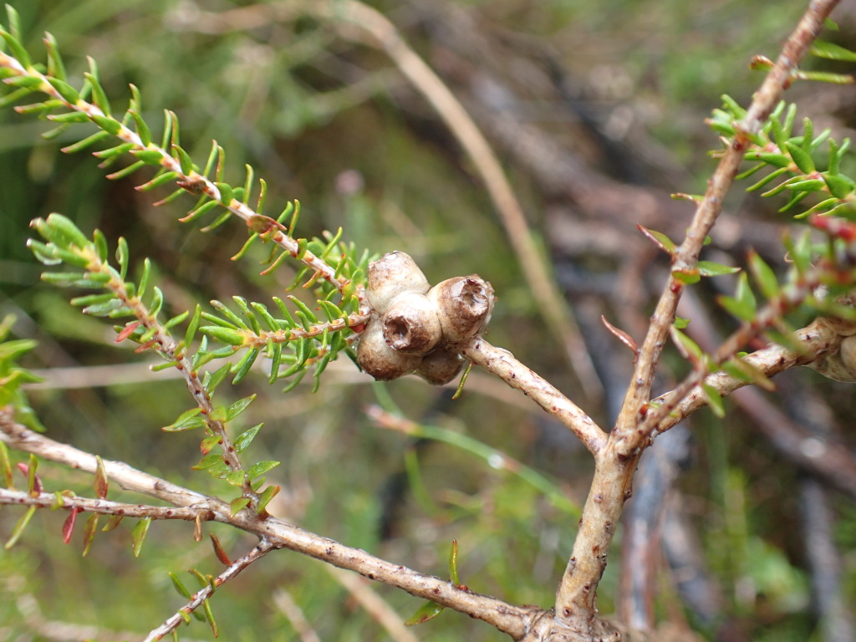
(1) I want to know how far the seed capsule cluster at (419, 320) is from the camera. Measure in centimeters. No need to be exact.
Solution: 6 cm
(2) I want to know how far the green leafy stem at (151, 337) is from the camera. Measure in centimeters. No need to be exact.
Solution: 6 cm
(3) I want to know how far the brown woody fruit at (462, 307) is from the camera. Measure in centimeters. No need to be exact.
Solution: 6 cm
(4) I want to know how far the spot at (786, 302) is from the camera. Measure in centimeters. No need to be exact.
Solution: 4 cm
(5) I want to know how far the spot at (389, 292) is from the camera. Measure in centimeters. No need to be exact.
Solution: 6 cm
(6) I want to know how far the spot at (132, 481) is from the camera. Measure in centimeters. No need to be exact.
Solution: 6 cm
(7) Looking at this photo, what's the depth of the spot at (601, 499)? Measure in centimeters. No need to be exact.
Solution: 6 cm
